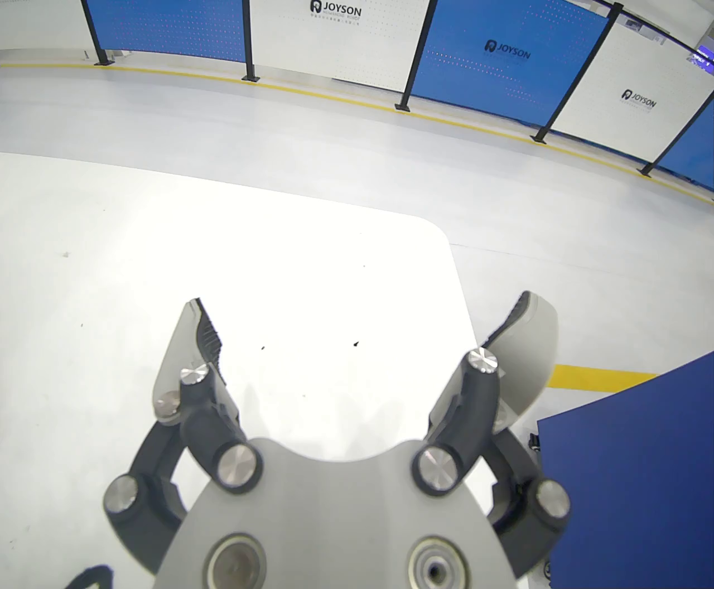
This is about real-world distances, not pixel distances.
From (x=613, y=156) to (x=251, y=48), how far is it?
3.960 meters

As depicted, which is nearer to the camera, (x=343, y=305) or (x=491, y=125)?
(x=343, y=305)

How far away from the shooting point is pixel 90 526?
161 mm

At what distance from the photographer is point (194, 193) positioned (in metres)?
0.385

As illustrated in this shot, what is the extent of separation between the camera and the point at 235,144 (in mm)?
1681

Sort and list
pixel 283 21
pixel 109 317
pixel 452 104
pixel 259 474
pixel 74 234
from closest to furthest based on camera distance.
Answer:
pixel 259 474, pixel 109 317, pixel 74 234, pixel 283 21, pixel 452 104

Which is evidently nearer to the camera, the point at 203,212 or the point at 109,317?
the point at 109,317

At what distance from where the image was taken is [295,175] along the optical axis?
1.563m

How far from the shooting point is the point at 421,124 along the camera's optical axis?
2.312 metres

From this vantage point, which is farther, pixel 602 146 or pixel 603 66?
pixel 602 146

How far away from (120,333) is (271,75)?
2.888 m

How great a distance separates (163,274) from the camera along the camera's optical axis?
0.296 meters

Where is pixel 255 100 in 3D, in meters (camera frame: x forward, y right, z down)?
(2.128, -0.701, -1.479)

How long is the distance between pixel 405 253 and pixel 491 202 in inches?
66.09

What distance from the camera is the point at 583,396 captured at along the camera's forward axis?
1012 mm

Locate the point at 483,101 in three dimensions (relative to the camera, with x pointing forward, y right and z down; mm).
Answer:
(2389, 1324, -1702)

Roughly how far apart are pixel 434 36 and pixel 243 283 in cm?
280.1

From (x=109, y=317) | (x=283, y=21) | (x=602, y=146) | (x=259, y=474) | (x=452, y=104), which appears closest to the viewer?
(x=259, y=474)

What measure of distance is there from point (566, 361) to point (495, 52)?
252.3 centimetres

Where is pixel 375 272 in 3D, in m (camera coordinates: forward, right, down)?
(0.343, 0.040, -0.014)

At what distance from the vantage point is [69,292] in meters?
0.264

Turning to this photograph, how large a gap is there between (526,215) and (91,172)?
2.076 m

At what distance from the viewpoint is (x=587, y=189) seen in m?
2.110
